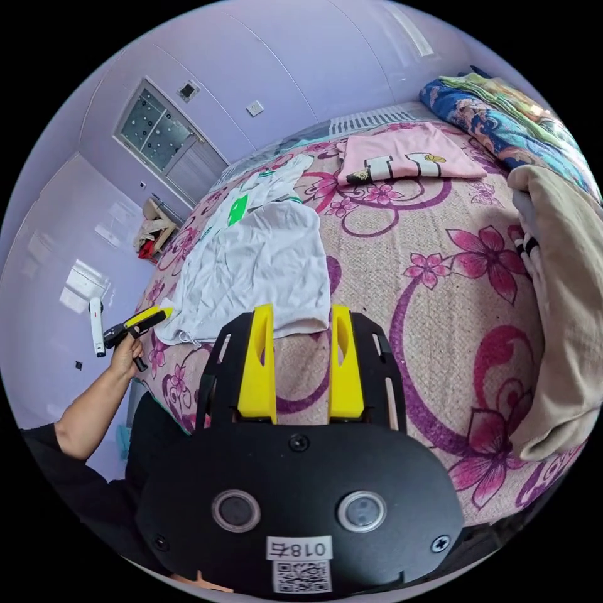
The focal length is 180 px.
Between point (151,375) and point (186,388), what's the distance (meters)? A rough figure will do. 0.16 m
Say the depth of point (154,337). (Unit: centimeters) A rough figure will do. 32 cm
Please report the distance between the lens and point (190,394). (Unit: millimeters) 203 mm
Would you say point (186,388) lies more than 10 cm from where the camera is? Yep
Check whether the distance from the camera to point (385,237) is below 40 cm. Yep
